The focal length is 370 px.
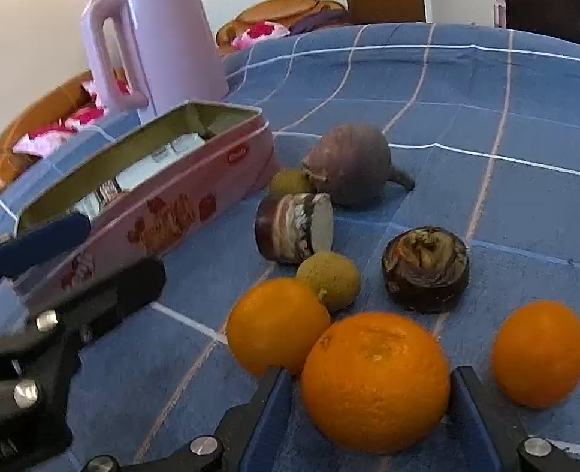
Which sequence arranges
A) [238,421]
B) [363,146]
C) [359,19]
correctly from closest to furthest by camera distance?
[238,421]
[363,146]
[359,19]

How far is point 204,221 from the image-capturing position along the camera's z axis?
234mm

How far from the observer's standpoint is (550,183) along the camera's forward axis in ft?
0.60

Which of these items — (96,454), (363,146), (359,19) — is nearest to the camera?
(96,454)

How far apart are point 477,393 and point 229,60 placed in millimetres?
567

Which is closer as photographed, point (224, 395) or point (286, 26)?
point (224, 395)

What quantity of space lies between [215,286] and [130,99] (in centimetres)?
35.1

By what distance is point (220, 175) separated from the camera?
229 millimetres

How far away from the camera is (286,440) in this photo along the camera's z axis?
0.11 meters

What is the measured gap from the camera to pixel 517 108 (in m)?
0.27

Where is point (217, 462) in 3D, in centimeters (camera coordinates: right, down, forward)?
(-1.9, 4.9, 7.0)

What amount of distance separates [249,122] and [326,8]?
3771mm

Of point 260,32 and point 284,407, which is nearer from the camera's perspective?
point 284,407

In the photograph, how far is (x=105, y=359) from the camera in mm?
168

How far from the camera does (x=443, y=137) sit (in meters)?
0.25

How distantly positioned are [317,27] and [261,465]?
3.61 meters

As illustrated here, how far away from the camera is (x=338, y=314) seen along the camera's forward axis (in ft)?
0.49

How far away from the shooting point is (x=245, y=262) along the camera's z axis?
0.19 meters

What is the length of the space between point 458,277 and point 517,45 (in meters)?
0.30

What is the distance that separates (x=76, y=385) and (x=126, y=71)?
0.40m

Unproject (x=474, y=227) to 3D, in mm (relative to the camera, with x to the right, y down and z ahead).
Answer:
(93, -6, 170)

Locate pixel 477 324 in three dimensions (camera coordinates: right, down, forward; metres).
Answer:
(0.073, 0.034, 0.128)

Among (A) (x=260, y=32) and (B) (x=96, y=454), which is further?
(A) (x=260, y=32)
